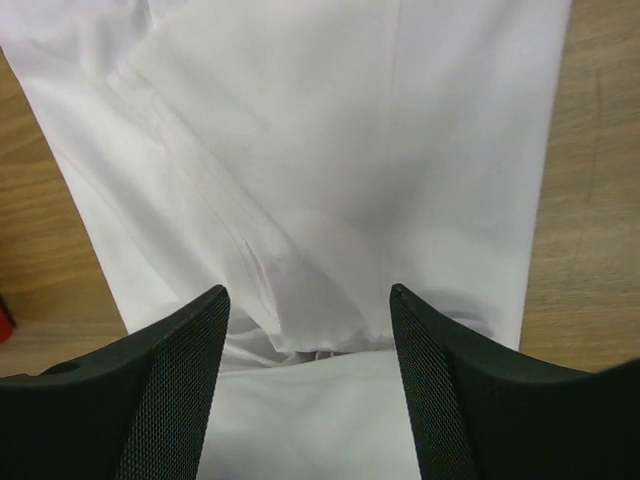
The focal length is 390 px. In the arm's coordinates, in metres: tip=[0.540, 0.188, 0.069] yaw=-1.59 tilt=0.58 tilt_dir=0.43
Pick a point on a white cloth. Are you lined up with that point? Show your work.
White cloth: at (307, 155)
Going straight down, the gripper lands at: (333, 255)
Offset right in the picture ≈ -0.013 m
Offset up in the picture ≈ 0.046 m
Picture right, in the arm's axes = (cos(yaw), sin(yaw)) = (cos(-1.59), sin(-1.59)) = (-0.019, -1.000)
Picture up, in the arm's axes = (-sin(yaw), cos(yaw)) = (1.000, -0.019)
Move = offset right × picture right + offset up × picture up = -0.013 × (-0.019, -1.000) + 0.046 × (1.000, -0.019) = (0.046, 0.012) m
New position = tip + move = (0.540, 0.188) + (0.046, 0.012) = (0.586, 0.200) m
Length of the move = √(0.046² + 0.012²) = 0.048 m
Lined up (within 0.02 m)? 0.048 ≥ 0.02, so no
